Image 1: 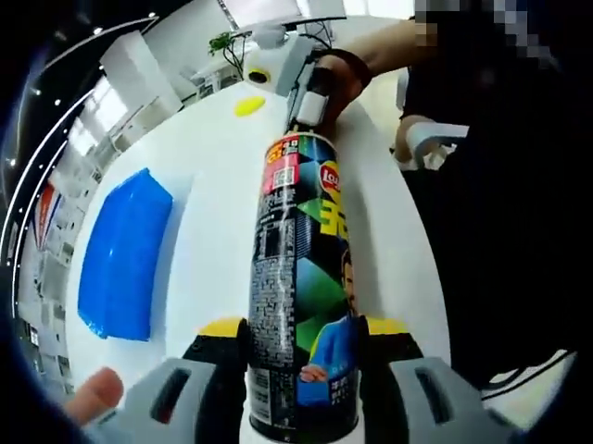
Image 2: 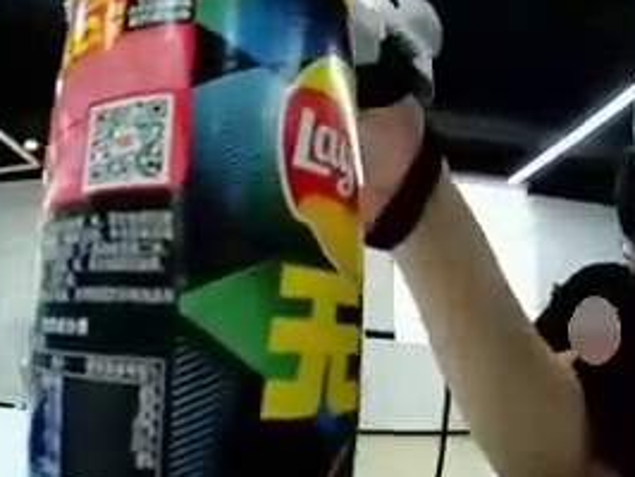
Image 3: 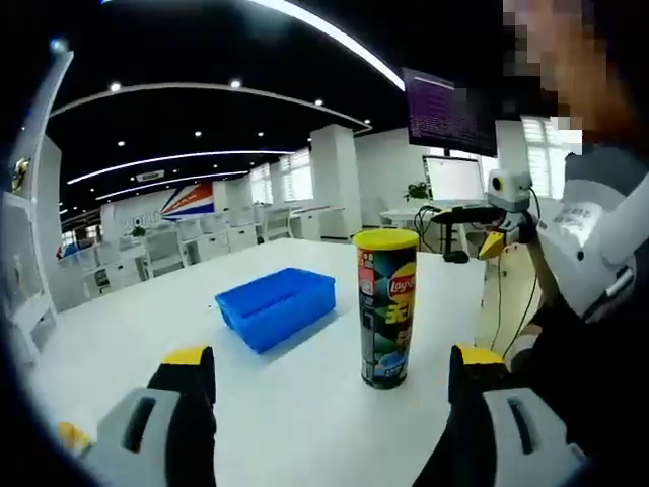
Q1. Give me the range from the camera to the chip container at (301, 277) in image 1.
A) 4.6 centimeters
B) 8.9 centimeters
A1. B

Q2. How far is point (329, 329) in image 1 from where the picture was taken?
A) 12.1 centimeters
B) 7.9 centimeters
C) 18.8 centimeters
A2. B

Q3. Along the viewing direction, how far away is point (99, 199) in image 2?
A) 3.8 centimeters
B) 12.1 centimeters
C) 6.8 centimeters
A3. C

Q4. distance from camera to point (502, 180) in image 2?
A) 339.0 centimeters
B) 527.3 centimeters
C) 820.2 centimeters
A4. B

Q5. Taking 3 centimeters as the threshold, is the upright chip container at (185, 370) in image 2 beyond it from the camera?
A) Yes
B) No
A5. A

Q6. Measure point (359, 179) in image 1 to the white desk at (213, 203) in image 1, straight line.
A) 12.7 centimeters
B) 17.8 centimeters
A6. B

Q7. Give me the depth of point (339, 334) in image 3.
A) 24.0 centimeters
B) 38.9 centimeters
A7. B

